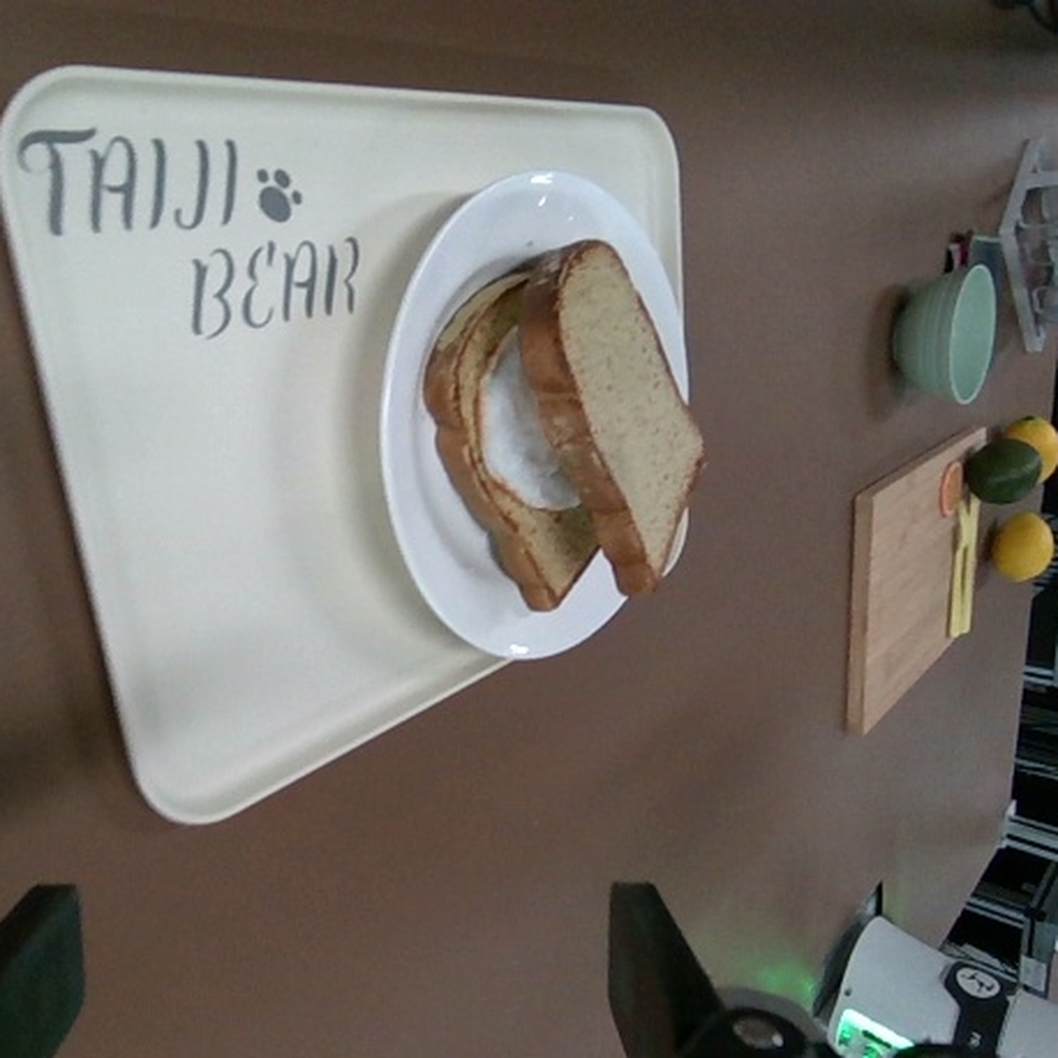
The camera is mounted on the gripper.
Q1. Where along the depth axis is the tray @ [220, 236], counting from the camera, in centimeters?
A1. 33.2cm

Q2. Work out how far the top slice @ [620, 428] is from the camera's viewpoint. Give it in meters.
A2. 0.410m

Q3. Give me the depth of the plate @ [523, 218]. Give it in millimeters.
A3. 419mm

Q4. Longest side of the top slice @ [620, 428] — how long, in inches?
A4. 6.0in

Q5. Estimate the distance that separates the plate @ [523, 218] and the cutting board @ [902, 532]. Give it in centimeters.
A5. 60.4cm

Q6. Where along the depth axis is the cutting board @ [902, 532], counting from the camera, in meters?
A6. 0.839m

